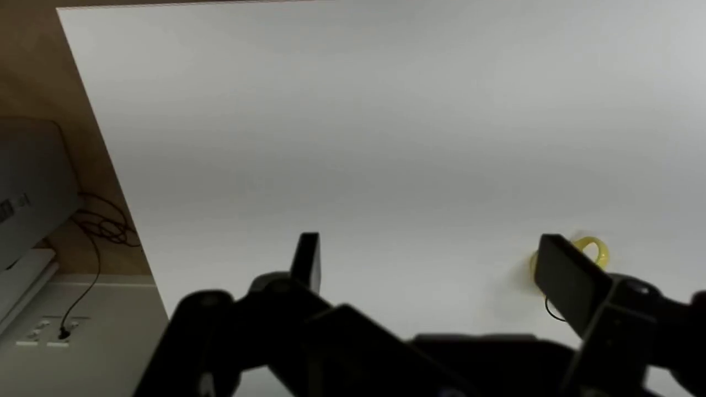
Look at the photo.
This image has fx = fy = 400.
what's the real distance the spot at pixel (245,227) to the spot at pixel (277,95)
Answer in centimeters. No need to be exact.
23 centimeters
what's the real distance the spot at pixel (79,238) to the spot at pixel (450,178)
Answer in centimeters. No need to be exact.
184 centimeters
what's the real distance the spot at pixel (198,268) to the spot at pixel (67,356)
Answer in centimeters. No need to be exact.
124 centimeters
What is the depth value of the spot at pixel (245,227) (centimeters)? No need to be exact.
65 centimeters
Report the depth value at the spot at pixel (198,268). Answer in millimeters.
697 millimeters
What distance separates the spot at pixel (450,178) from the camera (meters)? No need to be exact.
0.59 meters
